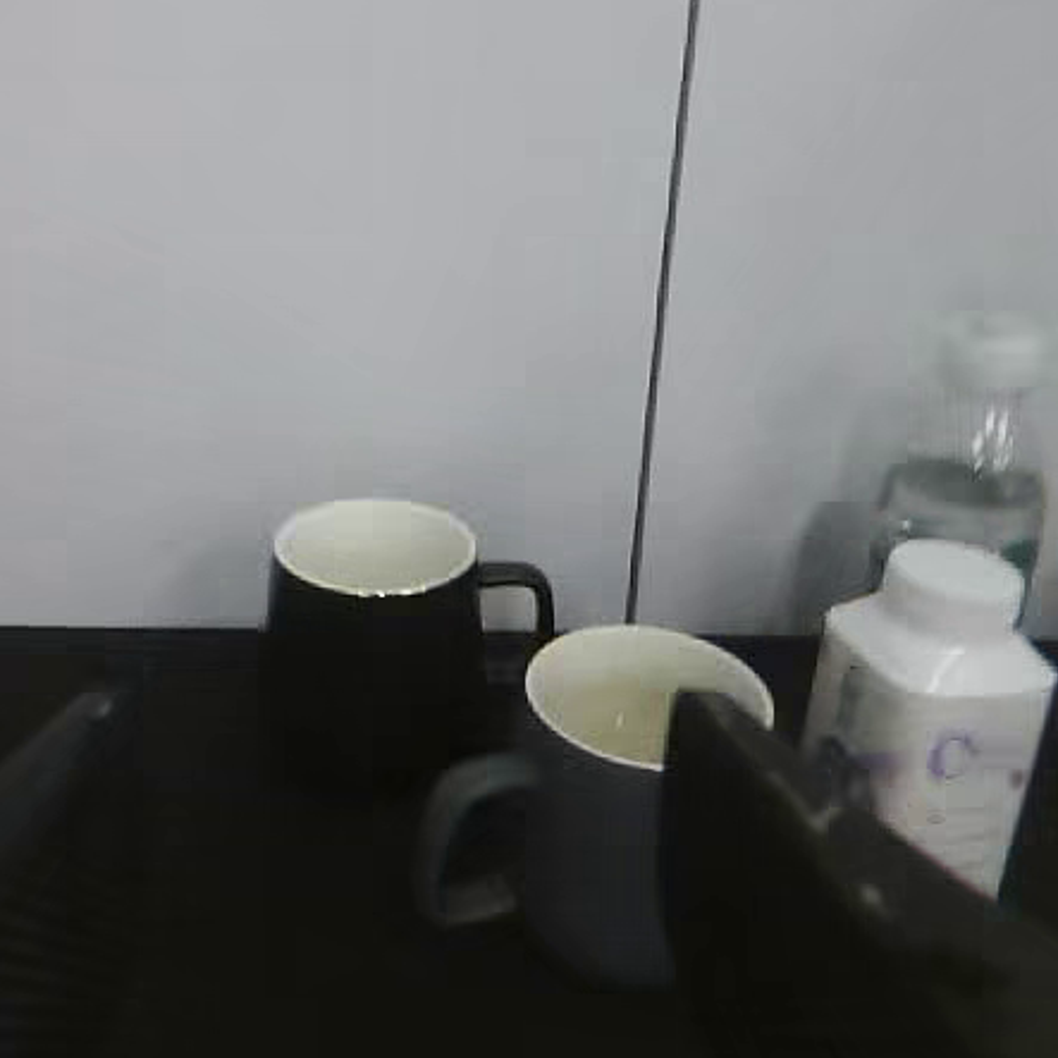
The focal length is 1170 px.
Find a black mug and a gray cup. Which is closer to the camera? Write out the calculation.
Black mug: pixel (376, 631), depth ≈ 42.7 cm
Gray cup: pixel (588, 763), depth ≈ 34.1 cm
Comparison: 34.1 < 42.7
Answer: gray cup
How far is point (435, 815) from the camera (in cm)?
36.2
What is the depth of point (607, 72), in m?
0.48
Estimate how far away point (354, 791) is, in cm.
44.4
